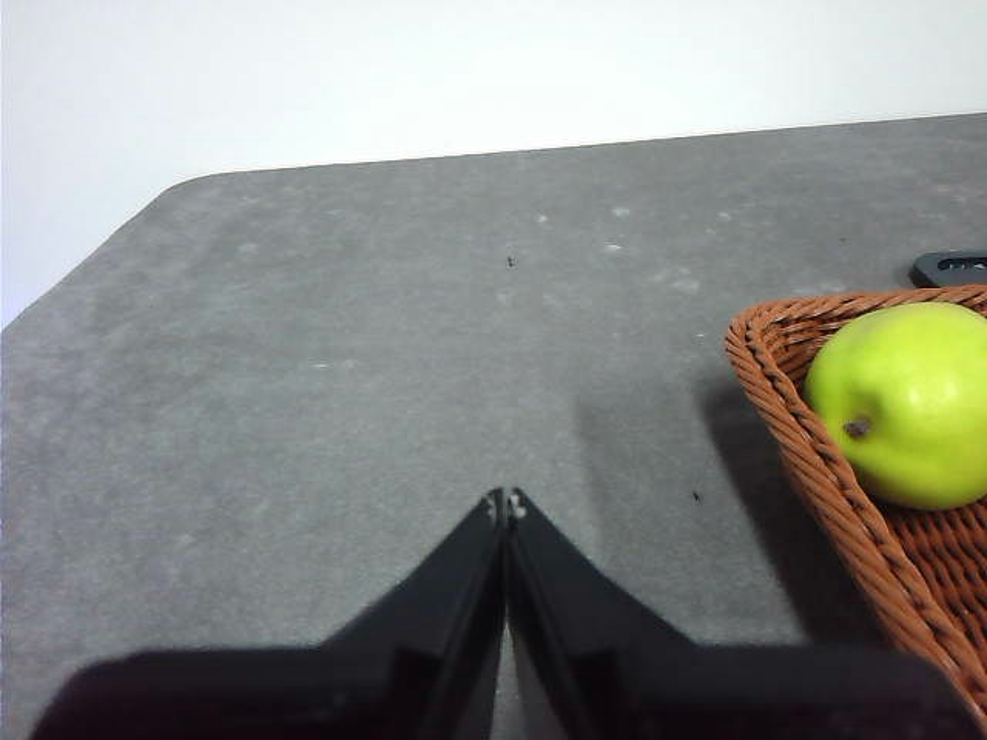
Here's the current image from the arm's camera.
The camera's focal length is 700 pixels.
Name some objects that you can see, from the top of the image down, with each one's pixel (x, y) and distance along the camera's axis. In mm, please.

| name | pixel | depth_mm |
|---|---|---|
| black plastic object | [961, 267] | 442 |
| green apple | [901, 390] | 226 |
| brown wicker basket | [922, 575] | 236 |

